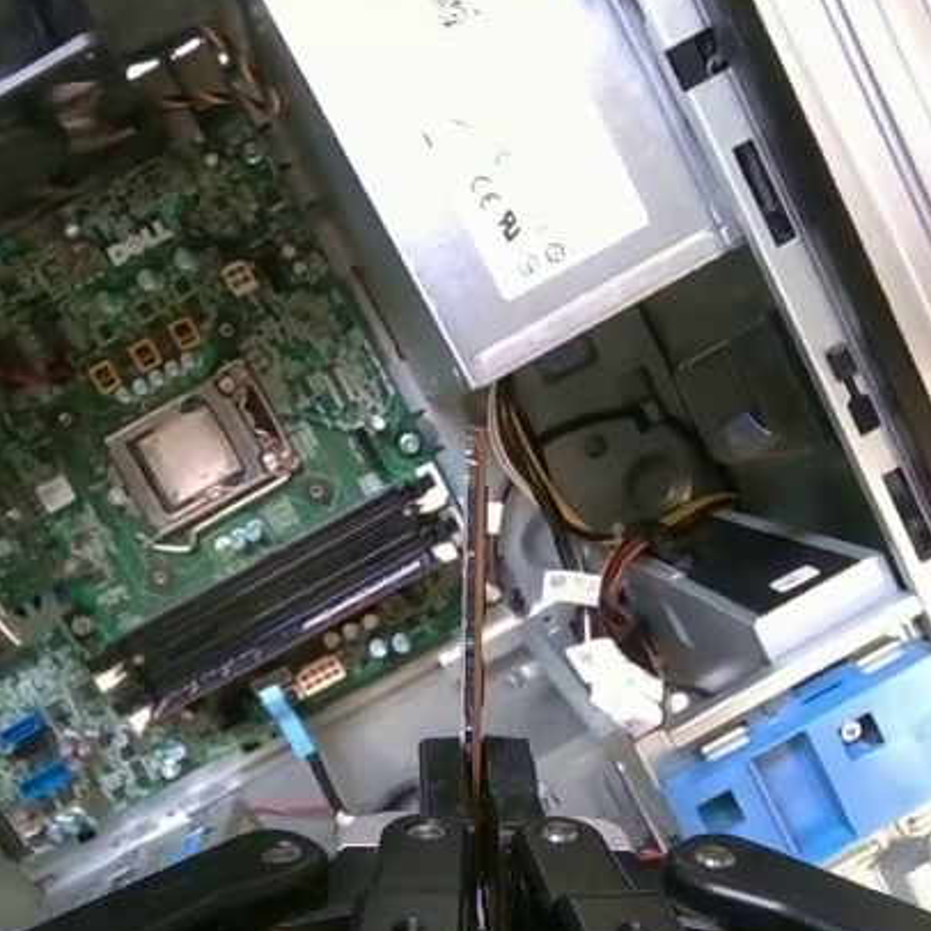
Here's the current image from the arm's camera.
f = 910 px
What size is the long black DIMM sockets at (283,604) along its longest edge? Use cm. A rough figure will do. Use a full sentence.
The object referred to as the long black DIMM sockets at (283,604) is roughly 14 cm long.
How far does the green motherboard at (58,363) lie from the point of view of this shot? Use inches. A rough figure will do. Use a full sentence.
The range from the camera to the green motherboard at (58,363) is 14 in.
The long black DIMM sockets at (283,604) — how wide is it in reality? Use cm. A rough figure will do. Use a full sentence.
The real-world width of the long black DIMM sockets at (283,604) is close to 4 cm.
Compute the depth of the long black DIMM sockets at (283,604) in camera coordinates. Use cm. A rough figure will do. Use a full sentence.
The long black DIMM sockets at (283,604) lies at roughly 38 cm from the camera.
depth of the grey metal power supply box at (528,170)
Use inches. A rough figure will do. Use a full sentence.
Along the camera's viewing axis, the grey metal power supply box at (528,170) is 9 in out.
